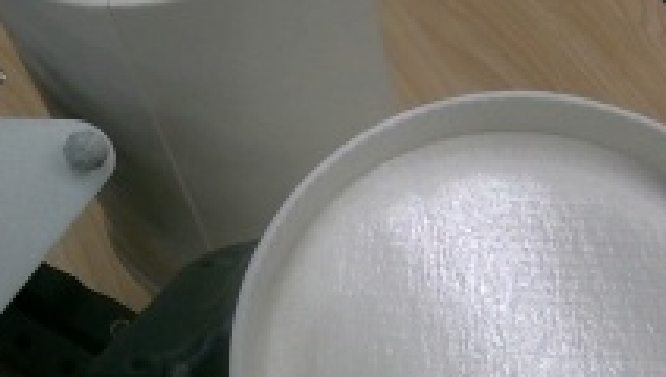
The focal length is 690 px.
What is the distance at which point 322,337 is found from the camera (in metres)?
0.074

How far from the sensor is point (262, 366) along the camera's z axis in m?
0.073

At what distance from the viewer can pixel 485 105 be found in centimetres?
8.0

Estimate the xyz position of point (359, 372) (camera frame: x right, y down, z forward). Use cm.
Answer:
(0.3, 1.9, 7.1)

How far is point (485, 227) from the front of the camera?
77mm

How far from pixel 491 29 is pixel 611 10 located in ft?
0.252

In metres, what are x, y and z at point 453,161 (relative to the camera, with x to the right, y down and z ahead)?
(0.015, -0.003, 0.081)

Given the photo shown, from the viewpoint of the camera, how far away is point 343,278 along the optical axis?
7.7 cm

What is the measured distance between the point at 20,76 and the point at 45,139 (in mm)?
349

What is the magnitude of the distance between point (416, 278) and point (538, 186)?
0.018m

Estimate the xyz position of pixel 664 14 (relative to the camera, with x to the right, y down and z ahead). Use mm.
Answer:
(204, -109, 404)

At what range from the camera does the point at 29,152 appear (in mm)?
96

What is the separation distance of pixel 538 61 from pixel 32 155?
1.135 ft

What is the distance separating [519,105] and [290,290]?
0.034 meters

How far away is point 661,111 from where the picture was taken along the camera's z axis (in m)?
0.370

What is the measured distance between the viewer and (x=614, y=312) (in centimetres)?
7.0

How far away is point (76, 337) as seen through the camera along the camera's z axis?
0.153 m
